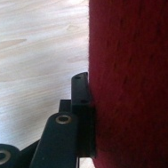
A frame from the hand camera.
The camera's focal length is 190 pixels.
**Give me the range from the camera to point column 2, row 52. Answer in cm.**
Around 22.5cm.

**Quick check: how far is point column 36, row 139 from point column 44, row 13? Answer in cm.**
I'd say 19.8cm.

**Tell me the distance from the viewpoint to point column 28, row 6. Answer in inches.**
Roughly 11.4in from the viewpoint.

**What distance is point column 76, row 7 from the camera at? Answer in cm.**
It's about 31.9cm away.

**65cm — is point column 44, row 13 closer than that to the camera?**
Yes.

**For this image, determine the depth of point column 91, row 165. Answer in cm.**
17.3cm, roughly.

